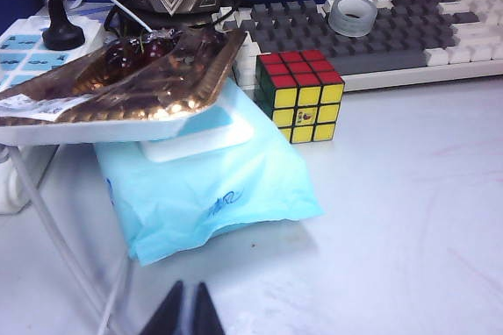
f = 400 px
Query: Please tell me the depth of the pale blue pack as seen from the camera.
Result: 23.5 cm
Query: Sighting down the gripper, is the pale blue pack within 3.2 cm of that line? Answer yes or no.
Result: No
